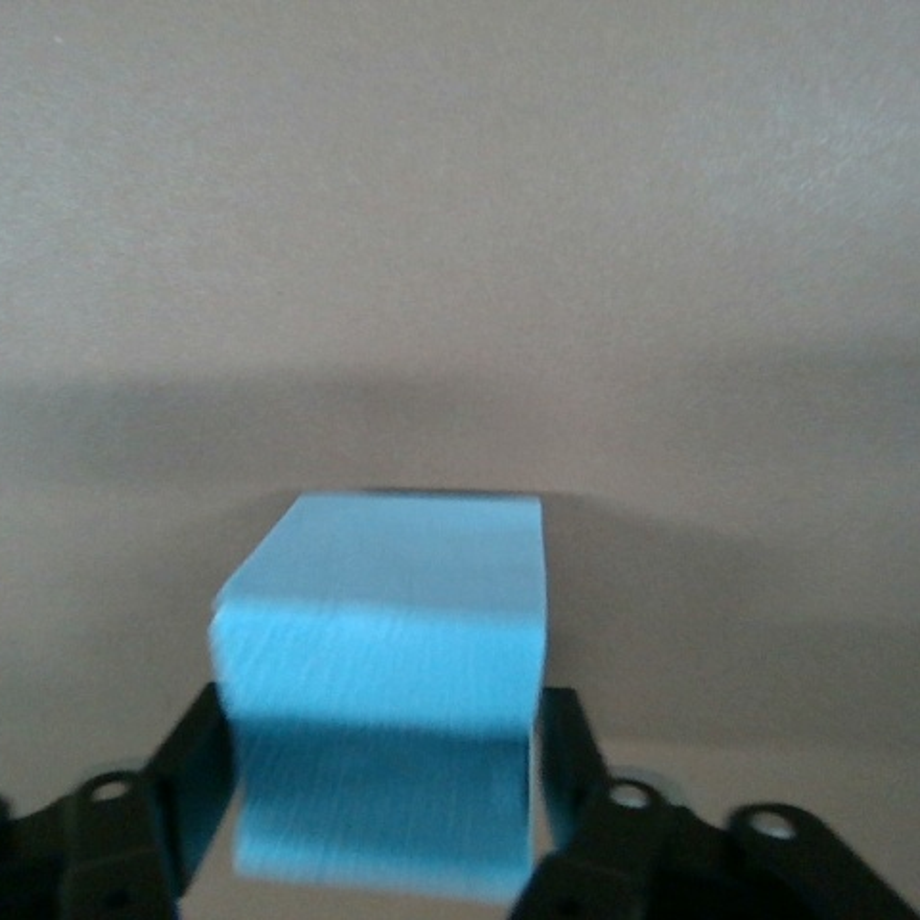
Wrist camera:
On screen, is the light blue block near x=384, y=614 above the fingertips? yes
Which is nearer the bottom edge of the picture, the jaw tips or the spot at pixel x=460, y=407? the jaw tips
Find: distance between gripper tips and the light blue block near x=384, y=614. 49 millimeters
